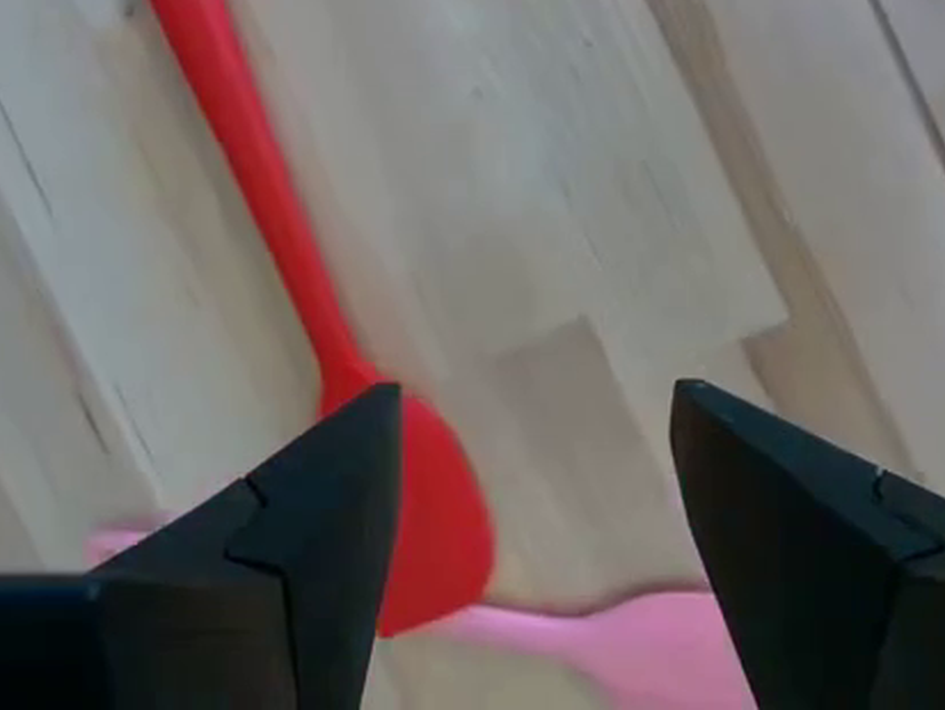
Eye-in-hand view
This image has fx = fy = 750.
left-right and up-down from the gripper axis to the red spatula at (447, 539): Left 2 centimetres, then down 7 centimetres.
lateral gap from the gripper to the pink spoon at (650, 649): Right 3 centimetres.
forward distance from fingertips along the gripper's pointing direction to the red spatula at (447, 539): 6 centimetres.
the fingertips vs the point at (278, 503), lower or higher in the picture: Higher.
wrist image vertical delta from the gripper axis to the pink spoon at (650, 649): Down 9 centimetres.
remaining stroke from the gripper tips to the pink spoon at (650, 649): 5 centimetres.
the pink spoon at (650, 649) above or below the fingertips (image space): Below.
